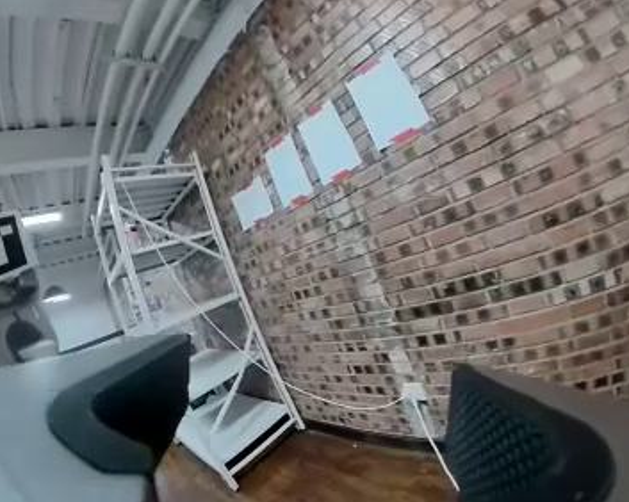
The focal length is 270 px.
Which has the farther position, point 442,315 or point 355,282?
point 355,282

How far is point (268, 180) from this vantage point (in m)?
1.310

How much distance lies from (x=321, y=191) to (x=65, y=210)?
429.6 centimetres

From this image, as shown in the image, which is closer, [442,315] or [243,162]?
[442,315]

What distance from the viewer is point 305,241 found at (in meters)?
1.257

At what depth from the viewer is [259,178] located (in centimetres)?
134.9

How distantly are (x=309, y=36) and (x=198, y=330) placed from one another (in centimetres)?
245.8

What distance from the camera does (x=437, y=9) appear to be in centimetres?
62.2

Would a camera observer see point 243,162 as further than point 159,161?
No

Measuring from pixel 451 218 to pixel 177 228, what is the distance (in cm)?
212.4

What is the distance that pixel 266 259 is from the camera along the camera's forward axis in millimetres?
1476

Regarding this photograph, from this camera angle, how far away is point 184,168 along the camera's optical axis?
1.666 metres

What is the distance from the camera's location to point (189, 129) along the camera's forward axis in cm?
170.0

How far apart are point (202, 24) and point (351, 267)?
172.1 centimetres

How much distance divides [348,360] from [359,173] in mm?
882

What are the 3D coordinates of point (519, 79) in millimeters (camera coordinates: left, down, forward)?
(-598, -472, 569)

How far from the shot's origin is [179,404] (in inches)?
3.01

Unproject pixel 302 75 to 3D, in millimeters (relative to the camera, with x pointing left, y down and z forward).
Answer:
(53, -755, 1014)

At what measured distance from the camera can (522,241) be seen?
705 millimetres

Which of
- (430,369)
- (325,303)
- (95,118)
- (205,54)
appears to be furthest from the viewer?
(95,118)

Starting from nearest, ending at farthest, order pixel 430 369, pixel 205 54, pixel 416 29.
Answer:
1. pixel 416 29
2. pixel 430 369
3. pixel 205 54

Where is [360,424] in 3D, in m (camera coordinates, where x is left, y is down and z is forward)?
(-0.248, 0.947, 1.361)

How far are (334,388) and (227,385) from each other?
1.295 meters
